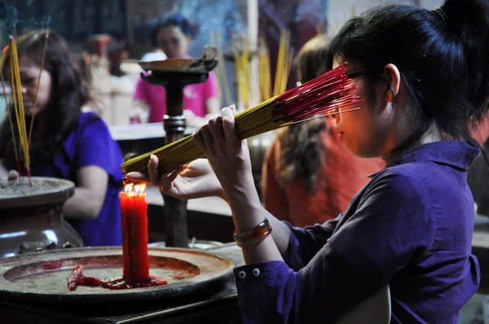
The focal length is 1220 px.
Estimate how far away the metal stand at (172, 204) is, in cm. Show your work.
Endpoints: (177, 72), (166, 246)
Real span ≈ 35.3 cm
Span in the image = √((177 - 166)² + (246 - 72)²) = 174 px
Distance = focal length × real span / span in the image = 1220 × 35.3 / 174 = 247.5 cm
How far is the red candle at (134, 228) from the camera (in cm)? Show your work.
Endpoints: (130, 182), (135, 286)
Real span ≈ 17.6 cm
Span in the image = √((135 - 130)² + (286 - 182)²) = 104 px
Distance = focal length × real span / span in the image = 1220 × 17.6 / 104 = 206.5 cm
